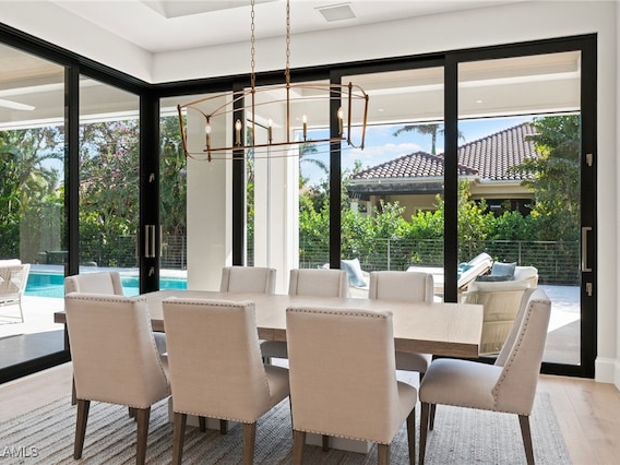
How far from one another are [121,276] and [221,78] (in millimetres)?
2181

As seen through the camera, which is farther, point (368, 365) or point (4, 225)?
point (4, 225)

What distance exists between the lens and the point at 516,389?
7.52ft

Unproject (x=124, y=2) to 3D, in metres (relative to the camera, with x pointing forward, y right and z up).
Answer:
(4.13, -1.48, 1.84)

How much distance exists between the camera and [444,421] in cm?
310

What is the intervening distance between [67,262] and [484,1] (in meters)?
4.02

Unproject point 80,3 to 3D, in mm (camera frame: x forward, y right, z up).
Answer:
(4145, -1842, 1833)

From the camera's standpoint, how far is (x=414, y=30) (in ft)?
14.2

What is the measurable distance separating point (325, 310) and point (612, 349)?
2.92 meters

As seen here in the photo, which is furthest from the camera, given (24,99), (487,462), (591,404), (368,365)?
(24,99)

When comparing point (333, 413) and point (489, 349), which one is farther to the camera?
point (489, 349)

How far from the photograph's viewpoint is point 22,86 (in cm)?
400

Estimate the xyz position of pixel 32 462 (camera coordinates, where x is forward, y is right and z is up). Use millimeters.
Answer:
(2539, -1364, -1128)

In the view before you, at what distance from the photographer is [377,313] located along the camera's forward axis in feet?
6.41

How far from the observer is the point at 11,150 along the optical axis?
3894 mm

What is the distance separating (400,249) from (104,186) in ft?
9.23

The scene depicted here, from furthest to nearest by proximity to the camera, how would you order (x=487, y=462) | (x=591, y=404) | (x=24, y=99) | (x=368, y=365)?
(x=24, y=99) → (x=591, y=404) → (x=487, y=462) → (x=368, y=365)

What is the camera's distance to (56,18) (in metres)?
4.15

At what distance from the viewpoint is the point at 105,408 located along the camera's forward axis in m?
3.28

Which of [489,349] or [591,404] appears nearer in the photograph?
[591,404]

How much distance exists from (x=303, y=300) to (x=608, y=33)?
118 inches

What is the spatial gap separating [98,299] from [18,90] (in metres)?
2.47

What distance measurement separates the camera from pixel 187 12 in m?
4.34
